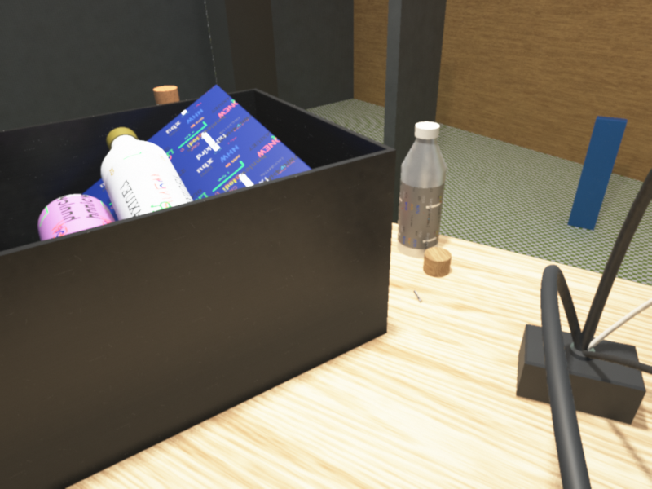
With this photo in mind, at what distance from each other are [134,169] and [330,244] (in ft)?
0.606

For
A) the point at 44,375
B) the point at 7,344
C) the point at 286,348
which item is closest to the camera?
the point at 7,344

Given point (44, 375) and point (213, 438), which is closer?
point (44, 375)

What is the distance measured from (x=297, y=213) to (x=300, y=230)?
0.056 feet

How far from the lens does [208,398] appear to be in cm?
43.4

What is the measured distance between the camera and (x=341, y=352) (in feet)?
1.680

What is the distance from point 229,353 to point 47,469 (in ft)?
0.538

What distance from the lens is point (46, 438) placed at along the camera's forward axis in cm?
36.1

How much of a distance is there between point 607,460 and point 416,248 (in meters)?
0.338

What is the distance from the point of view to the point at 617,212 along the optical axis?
2.379 meters

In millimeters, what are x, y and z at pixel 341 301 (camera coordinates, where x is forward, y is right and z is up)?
(476, 15, -58)

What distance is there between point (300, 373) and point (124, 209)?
0.237 meters

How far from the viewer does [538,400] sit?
451 mm

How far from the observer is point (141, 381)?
38.6 cm

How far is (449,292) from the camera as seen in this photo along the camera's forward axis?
1.976 ft

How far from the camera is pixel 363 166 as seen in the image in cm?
41.5

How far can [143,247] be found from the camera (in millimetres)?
337

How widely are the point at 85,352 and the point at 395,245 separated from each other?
0.460 m

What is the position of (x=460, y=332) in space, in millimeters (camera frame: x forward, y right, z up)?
(540, 154, -100)

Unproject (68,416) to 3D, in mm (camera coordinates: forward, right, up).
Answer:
(363, -199, -132)

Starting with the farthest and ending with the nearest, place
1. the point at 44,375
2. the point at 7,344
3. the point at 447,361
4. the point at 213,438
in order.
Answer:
the point at 447,361 → the point at 213,438 → the point at 44,375 → the point at 7,344

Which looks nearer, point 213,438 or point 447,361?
point 213,438
